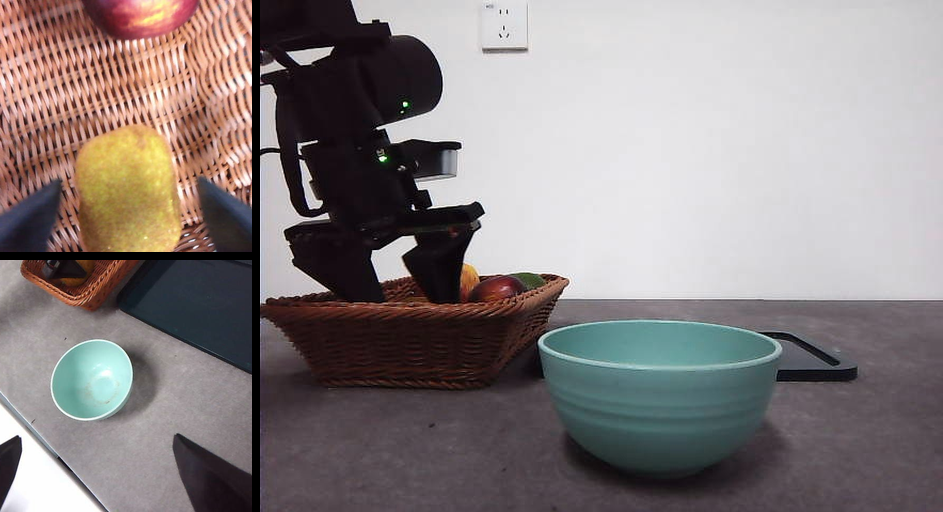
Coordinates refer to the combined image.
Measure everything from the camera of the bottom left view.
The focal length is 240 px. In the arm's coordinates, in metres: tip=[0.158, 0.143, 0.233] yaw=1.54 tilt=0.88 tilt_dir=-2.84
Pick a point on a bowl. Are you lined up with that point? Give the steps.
Bowl: pixel (92, 379)
Where the gripper would land, going straight down: (157, 476)
Gap right in the image ~ -0.088 m
Gap up in the image ~ 0.145 m
Image right, in the arm's axes = (cos(yaw), sin(yaw)) = (cos(1.54), sin(1.54)) = (0.031, 1.000)
Image up, in the arm's axes = (-sin(yaw), cos(yaw)) = (-1.000, 0.031)
Move = gap right * image right + gap up * image up = -0.088 * (0.031, 1.000) + 0.145 * (-1.000, 0.031) = (-0.148, -0.084) m
Target = tip + move = (0.158, 0.143) + (-0.148, -0.084) = (0.010, 0.059) m
Length of the move = sqrt((-0.148)**2 + (-0.084)**2) = 0.170 m
Lined up (within 0.02 m)? 0.170 >= 0.02, so no
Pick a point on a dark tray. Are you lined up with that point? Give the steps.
Dark tray: pixel (198, 307)
Where the gripper would land, going straight down: (157, 476)
Gap right in the image ~ 0.087 m
Gap up in the image ~ 0.241 m
Image right, in the arm's axes = (cos(yaw), sin(yaw)) = (cos(1.54), sin(1.54)) = (0.031, 1.000)
Image up, in the arm's axes = (-sin(yaw), cos(yaw)) = (-1.000, 0.031)
Move = gap right * image right + gap up * image up = 0.087 * (0.031, 1.000) + 0.241 * (-1.000, 0.031) = (-0.238, 0.094) m
Target = tip + move = (0.158, 0.143) + (-0.238, 0.094) = (-0.080, 0.237) m
Length of the move = sqrt((-0.238)**2 + 0.094**2) = 0.256 m
Lined up (within 0.02 m)? 0.256 >= 0.02, so no
